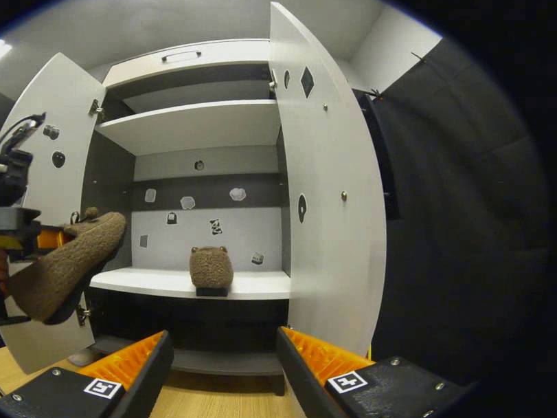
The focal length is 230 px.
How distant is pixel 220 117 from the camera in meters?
0.489

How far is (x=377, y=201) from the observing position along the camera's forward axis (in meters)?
0.145

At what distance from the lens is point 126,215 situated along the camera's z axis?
1.882 ft

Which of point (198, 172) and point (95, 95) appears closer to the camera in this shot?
point (95, 95)

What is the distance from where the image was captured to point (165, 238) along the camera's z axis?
2.044ft

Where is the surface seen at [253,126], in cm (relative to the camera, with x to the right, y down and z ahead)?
(-5.5, -25.7, 56.7)

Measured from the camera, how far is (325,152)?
225 mm

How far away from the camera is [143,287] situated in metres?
0.344

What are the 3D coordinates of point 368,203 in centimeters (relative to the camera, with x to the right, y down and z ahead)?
(6.6, -0.6, 14.9)

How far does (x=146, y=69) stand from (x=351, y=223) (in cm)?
66.9

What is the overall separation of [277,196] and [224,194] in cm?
16.7

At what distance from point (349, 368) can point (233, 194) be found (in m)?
0.640

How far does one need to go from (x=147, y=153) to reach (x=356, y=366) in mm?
799

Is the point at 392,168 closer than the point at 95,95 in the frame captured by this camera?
No

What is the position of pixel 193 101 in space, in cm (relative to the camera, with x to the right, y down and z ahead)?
(-24.9, -41.2, 60.6)

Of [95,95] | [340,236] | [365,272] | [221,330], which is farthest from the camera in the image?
[221,330]

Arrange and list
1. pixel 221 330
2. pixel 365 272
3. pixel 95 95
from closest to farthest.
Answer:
pixel 365 272
pixel 95 95
pixel 221 330

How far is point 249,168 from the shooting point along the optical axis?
0.698 meters

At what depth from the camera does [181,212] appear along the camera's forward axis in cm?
64.4

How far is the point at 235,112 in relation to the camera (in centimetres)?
47.8

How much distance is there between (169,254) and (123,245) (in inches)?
6.09

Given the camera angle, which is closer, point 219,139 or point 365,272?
point 365,272

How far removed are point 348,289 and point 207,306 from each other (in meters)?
0.585
